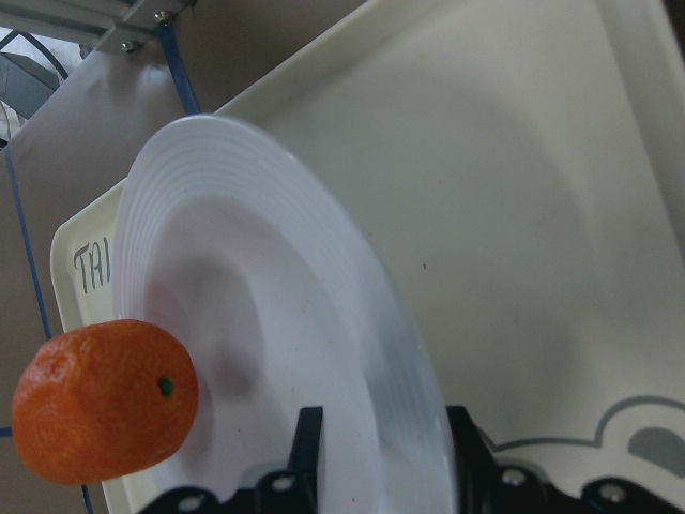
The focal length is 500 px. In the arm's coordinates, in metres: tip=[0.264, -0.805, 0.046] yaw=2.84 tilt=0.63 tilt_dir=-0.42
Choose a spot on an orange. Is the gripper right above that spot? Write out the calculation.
Orange: at (105, 399)
Spot straight below the gripper: (381, 436)
Error right in the picture: about -0.118 m
Error up in the picture: about -0.001 m
Picture right, in the arm's axes = (cos(yaw), sin(yaw)) = (cos(2.84), sin(2.84)) = (-0.955, 0.297)
Picture up, in the arm's axes = (-sin(yaw), cos(yaw)) = (-0.297, -0.955)
Move = error right * picture right + error up * picture up = -0.118 * (-0.955, 0.297) + (-0.001) * (-0.297, -0.955) = (0.113, -0.034) m
Goal = tip + move = (0.264, -0.805) + (0.113, -0.034) = (0.377, -0.839) m
Length of the move = sqrt(0.113^2 + (-0.034)^2) = 0.118 m
Lined up (within 0.02 m)? 0.118 >= 0.02, so no
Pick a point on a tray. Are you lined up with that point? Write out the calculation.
Tray: at (535, 193)
Spot straight below the gripper: (381, 436)
Error right in the picture: about 0.038 m
Error up in the picture: about 0.077 m
Picture right, in the arm's axes = (cos(yaw), sin(yaw)) = (cos(2.84), sin(2.84)) = (-0.955, 0.297)
Picture up, in the arm's axes = (-sin(yaw), cos(yaw)) = (-0.297, -0.955)
Move = error right * picture right + error up * picture up = 0.038 * (-0.955, 0.297) + 0.077 * (-0.297, -0.955) = (-0.059, -0.062) m
Goal = tip + move = (0.264, -0.805) + (-0.059, -0.062) = (0.205, -0.867) m
Length of the move = sqrt((-0.059)^2 + (-0.062)^2) = 0.086 m
Lined up (within 0.02 m)? 0.086 >= 0.02, so no
